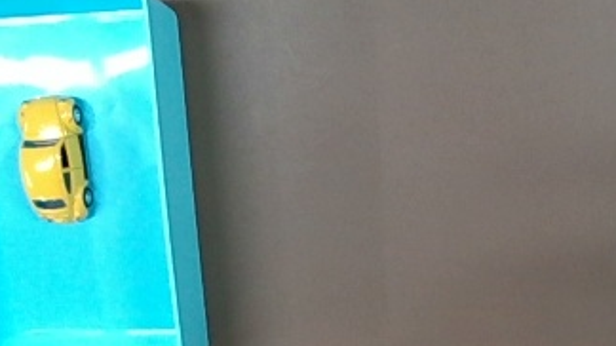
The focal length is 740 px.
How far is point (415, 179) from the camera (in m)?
0.630
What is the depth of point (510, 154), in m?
0.624
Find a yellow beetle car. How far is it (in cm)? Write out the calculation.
Pixel: (54, 168)
Endpoints: (45, 98), (61, 222)
Apparent size = sqrt((61 - 45)^2 + (222 - 98)^2) = 125 px
True size: about 10.3 cm
Depth = focal length * true size / apparent size = 740 * 10.3 / 125 = 61.0 cm
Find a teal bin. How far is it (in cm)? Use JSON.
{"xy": [2, 310], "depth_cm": 65.7}
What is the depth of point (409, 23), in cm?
60.4
